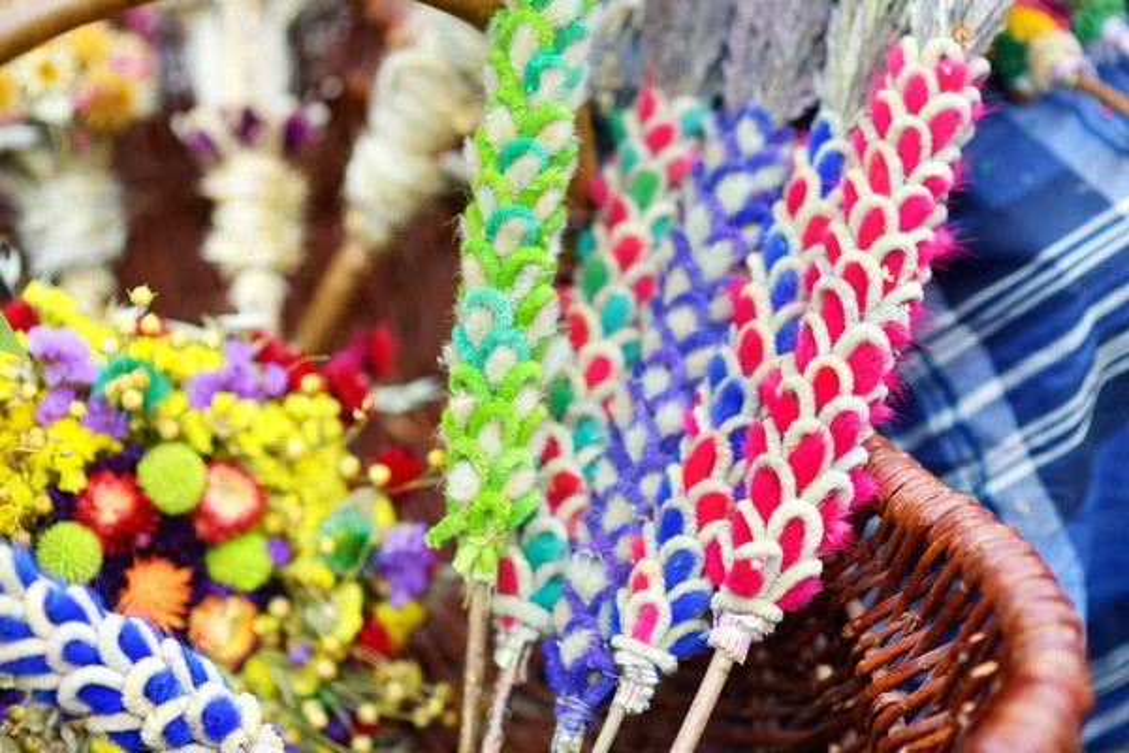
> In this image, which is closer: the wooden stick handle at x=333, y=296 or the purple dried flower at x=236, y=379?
The purple dried flower is nearer the lens.
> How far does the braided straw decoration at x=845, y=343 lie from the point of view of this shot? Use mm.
Depth: 527 millimetres.
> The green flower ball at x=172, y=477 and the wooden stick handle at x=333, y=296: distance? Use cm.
About 21.2 centimetres, straight-line.
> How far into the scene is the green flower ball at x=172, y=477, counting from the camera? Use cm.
Close to 56.7 centimetres.
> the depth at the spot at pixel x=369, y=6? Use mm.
Its depth is about 854 millimetres.
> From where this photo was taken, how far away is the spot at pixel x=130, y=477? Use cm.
Roughly 56.6 centimetres.
